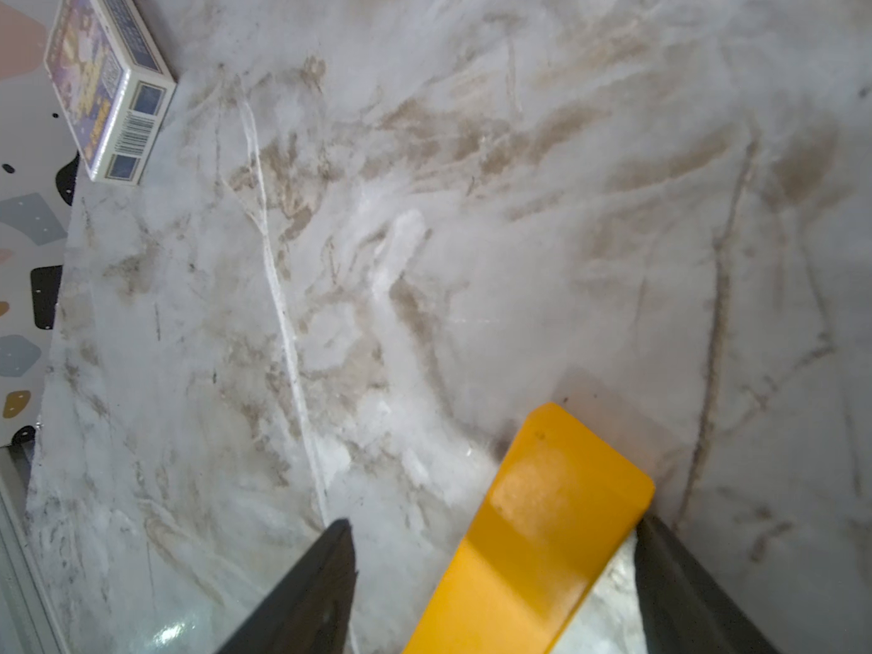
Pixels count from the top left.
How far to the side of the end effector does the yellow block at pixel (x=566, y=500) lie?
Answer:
Right by 0.6 in
